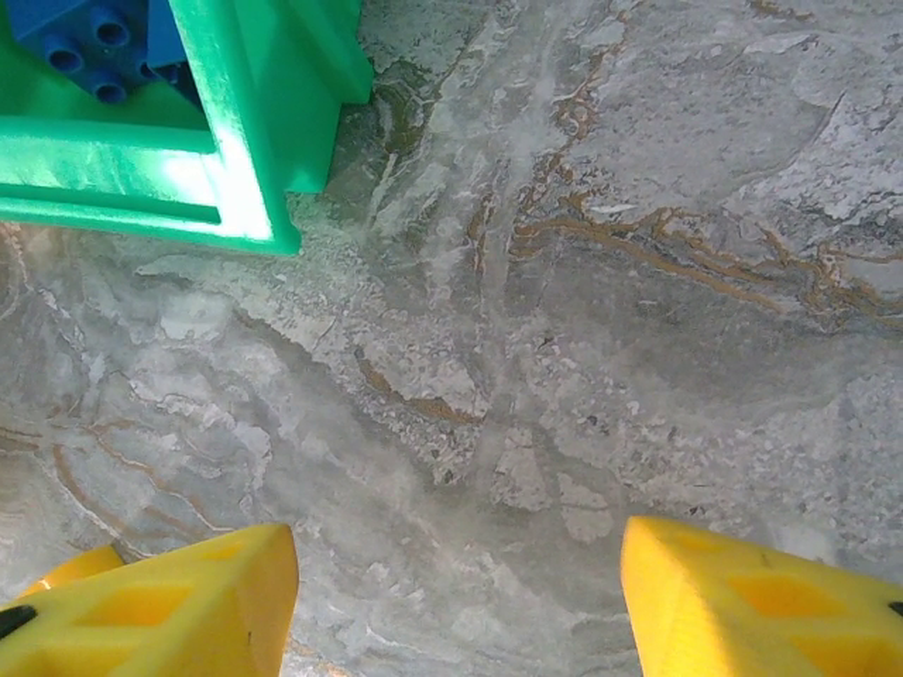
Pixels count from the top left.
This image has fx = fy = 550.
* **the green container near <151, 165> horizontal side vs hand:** left
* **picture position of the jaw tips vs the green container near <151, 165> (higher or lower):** lower
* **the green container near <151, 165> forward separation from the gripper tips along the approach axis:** 6.2 centimeters
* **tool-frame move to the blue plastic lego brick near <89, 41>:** left 10.8 centimeters, then up 8.3 centimeters, then forward 11.4 centimeters
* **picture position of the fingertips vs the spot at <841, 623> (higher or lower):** higher
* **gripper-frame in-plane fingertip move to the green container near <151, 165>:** left 7.1 centimeters, then up 5.4 centimeters
